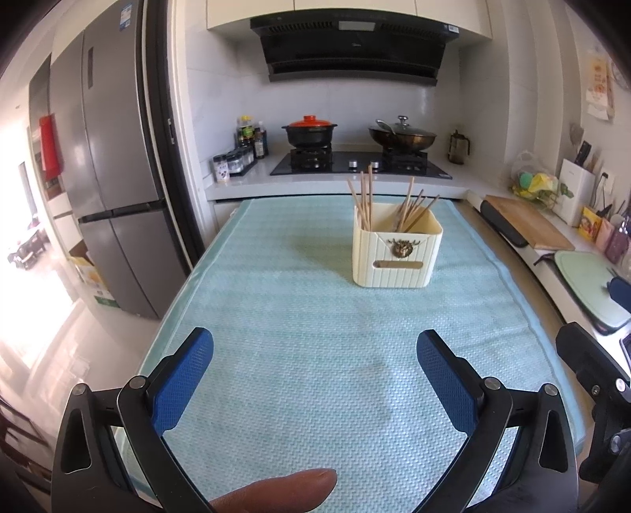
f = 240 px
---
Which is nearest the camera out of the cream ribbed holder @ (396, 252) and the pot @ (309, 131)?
In the depth comparison of the cream ribbed holder @ (396, 252) and the pot @ (309, 131), the closer one is the cream ribbed holder.
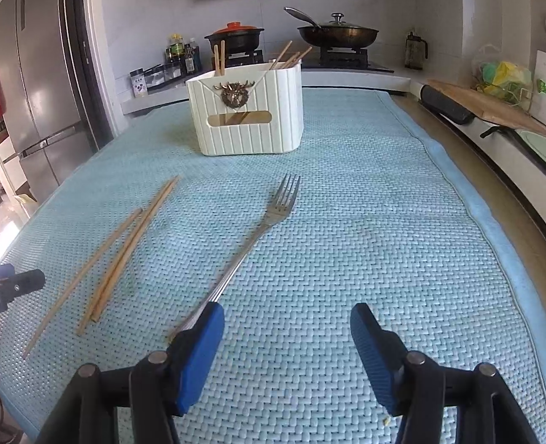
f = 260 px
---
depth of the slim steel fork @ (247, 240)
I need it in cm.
The camera sees the slim steel fork @ (247, 240) at a depth of 23.7 cm.
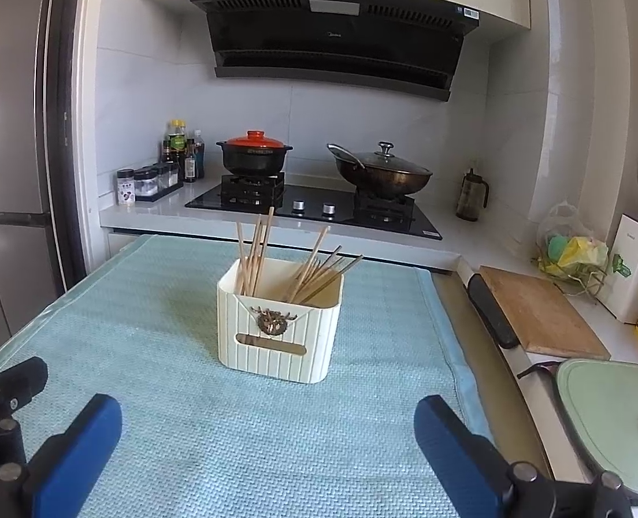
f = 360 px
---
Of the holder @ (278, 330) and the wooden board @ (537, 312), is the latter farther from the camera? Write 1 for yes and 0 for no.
1
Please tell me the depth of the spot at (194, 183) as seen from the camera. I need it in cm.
Relative to the camera, the spot at (194, 183) sits at a depth of 130.7 cm.
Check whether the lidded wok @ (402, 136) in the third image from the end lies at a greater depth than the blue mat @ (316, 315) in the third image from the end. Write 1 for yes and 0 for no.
1
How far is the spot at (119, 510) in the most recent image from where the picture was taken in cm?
Measured from the camera, the spot at (119, 510) in the most recent image is 24.6 cm away.
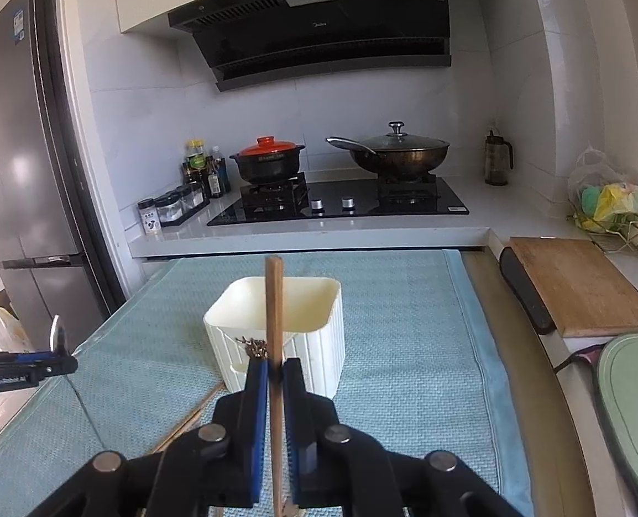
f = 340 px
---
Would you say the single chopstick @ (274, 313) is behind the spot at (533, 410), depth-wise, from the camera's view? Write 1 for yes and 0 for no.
0
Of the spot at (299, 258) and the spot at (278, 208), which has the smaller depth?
Of the spot at (299, 258) and the spot at (278, 208), the shallower in depth is the spot at (299, 258).
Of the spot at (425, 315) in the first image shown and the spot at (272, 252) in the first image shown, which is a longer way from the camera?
Of the spot at (425, 315) in the first image shown and the spot at (272, 252) in the first image shown, the one with the larger depth is the spot at (272, 252) in the first image shown.
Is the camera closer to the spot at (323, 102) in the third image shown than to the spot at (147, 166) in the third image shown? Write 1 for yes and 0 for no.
0
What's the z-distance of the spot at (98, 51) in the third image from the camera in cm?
From the look of it, the spot at (98, 51) in the third image is 73.9 cm from the camera.
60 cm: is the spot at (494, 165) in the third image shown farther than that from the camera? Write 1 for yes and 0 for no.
1
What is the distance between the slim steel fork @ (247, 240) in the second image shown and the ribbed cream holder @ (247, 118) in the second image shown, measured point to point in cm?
A straight line from the slim steel fork @ (247, 240) in the second image shown to the ribbed cream holder @ (247, 118) in the second image shown would be 19.8 cm long.
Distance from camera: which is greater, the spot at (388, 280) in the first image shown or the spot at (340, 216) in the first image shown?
Looking at the spot at (388, 280) in the first image shown and the spot at (340, 216) in the first image shown, the one further back is the spot at (340, 216) in the first image shown.
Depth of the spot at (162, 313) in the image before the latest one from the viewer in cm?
The camera sees the spot at (162, 313) in the image before the latest one at a depth of 58.4 cm.
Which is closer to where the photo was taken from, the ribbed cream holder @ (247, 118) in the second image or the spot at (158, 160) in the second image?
Weighing the ribbed cream holder @ (247, 118) in the second image against the spot at (158, 160) in the second image for camera distance, the nearer is the ribbed cream holder @ (247, 118) in the second image.
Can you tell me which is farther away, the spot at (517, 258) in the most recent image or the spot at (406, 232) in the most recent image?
Between the spot at (517, 258) in the most recent image and the spot at (406, 232) in the most recent image, the greater distance from the camera belongs to the spot at (406, 232) in the most recent image.
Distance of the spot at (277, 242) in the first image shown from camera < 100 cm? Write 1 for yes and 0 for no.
1
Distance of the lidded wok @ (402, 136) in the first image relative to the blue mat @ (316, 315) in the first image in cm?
In the real scene, the blue mat @ (316, 315) in the first image and the lidded wok @ (402, 136) in the first image are separated by 82.5 cm, point to point.
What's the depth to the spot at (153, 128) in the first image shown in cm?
The depth of the spot at (153, 128) in the first image shown is 64.0 cm.
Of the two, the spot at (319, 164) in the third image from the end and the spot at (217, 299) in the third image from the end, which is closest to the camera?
Between the spot at (319, 164) in the third image from the end and the spot at (217, 299) in the third image from the end, the one that comes first in depth is the spot at (217, 299) in the third image from the end.
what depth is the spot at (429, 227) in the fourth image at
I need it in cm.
The spot at (429, 227) in the fourth image is at a depth of 79.0 cm.
